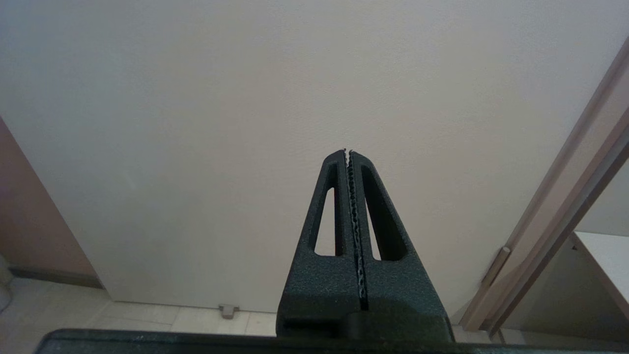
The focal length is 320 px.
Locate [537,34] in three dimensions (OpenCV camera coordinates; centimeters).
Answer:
(25.4, -16.4, 36.2)

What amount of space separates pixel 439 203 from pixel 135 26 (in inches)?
19.84

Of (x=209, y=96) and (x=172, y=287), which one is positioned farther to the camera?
(x=172, y=287)

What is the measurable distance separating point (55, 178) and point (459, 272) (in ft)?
2.533

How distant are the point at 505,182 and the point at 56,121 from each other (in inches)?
27.43

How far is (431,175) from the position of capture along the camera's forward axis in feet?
1.631

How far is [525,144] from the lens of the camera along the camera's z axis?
450 mm

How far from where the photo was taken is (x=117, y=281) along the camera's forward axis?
75.2 cm

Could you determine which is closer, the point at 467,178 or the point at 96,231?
the point at 467,178

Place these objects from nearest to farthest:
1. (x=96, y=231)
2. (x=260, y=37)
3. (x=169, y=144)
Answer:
(x=260, y=37) < (x=169, y=144) < (x=96, y=231)

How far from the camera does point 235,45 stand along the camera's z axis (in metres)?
0.386

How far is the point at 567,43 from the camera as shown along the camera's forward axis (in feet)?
1.194

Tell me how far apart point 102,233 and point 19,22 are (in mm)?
397

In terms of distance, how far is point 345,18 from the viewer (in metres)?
0.362

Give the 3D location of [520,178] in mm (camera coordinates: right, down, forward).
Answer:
(314, 3, 484)

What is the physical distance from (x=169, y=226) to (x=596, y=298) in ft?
2.634

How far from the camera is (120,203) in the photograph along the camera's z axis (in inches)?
22.69

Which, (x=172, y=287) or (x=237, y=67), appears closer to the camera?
(x=237, y=67)

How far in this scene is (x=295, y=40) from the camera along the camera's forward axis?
1.239 feet

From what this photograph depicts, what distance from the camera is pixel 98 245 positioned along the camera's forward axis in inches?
26.23

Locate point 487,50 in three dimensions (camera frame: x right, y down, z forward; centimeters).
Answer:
(20.5, -15.2, 37.8)

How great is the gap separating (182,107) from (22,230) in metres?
0.685

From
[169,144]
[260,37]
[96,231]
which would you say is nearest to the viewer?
[260,37]
